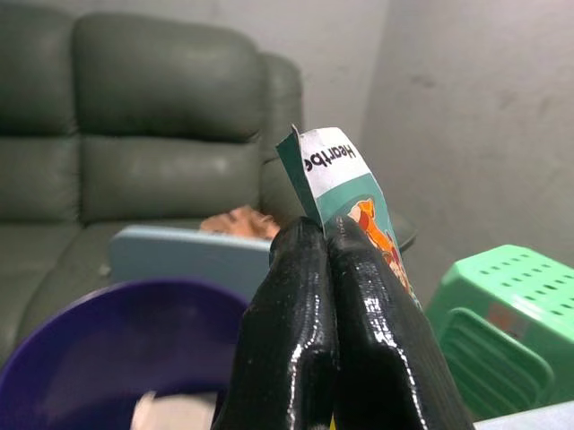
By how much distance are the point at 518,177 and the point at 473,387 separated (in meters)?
0.528

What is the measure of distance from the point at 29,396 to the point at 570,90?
1.104 metres

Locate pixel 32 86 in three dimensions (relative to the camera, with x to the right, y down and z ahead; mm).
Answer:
(-641, -314, 931)

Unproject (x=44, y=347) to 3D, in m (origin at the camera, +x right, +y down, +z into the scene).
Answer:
(-0.272, 0.156, 0.414)

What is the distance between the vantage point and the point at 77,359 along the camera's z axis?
0.461m

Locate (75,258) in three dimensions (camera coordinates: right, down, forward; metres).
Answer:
(-0.477, 0.112, 0.834)

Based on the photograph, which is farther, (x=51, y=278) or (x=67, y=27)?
(x=67, y=27)

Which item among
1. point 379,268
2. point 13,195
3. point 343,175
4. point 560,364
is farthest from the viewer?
point 13,195

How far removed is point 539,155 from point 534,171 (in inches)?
1.54

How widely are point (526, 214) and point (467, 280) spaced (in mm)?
372

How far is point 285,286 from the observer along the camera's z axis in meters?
0.064

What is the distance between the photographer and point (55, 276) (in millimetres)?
786

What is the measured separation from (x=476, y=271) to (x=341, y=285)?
704 mm

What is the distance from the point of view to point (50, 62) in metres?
0.945

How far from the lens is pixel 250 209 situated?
3.731 ft

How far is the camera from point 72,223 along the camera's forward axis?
981 millimetres

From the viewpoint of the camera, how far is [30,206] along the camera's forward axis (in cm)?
94.1

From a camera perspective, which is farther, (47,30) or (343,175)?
(47,30)

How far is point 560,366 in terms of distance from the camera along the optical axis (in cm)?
54.6

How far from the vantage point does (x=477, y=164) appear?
1014 millimetres

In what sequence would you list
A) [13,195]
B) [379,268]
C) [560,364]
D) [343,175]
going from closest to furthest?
1. [379,268]
2. [343,175]
3. [560,364]
4. [13,195]

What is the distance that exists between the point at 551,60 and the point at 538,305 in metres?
0.598
